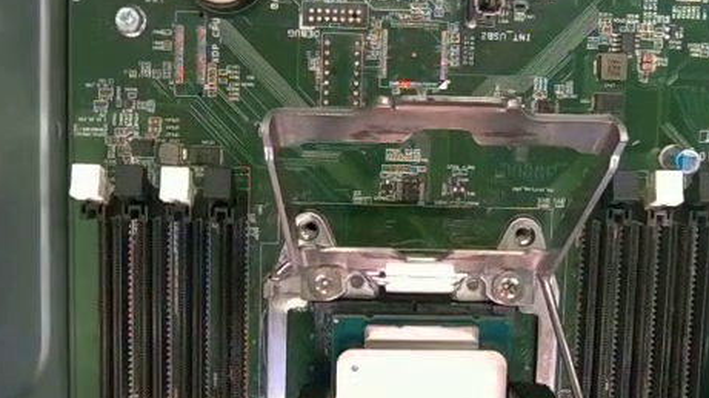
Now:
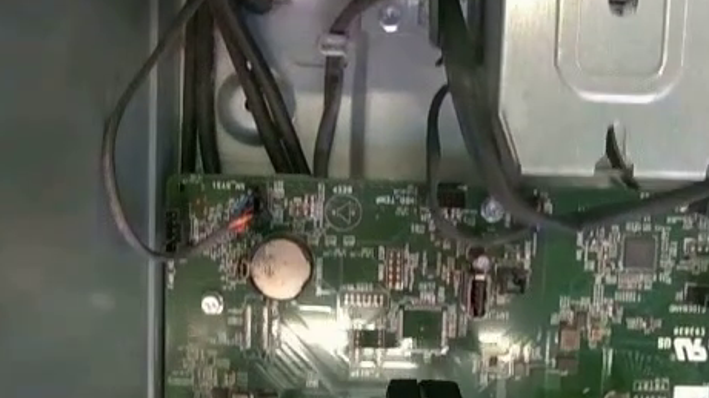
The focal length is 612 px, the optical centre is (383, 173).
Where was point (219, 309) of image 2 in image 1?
[140, 27]
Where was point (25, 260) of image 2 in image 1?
out of view
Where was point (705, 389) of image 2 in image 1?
out of view
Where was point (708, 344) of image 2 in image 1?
out of view
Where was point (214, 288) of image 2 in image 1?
out of view
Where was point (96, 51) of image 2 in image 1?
out of view
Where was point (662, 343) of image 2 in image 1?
out of view
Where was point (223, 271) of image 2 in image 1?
out of view
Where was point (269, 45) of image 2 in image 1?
out of view
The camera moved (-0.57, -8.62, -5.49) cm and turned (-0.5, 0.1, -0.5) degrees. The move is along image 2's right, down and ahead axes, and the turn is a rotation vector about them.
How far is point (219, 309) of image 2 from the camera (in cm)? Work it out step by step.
Same point in image 1: (140, 27)
Lens distortion: small
Without the rotation = (140, 27) rotated by (0.5, -0.1, 0.5) degrees = (140, 19)
Shift in y = 19 − 309 = -290 px
Pixels from centre = 19 − 173 = -154 px
Depth = (focal length × move down − pixels from centre × move ahead) / shift = (612 × (-8.62) − (-154) × (-5.49)) / (-290) = (-5275.44 − 845.46) / (-290) = -6120.9 / (-290) = 21.1 cm
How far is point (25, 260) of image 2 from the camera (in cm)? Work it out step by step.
Same point in image 1: out of view, so can't triangulate
Depth by eye ≈ 12.9 cm
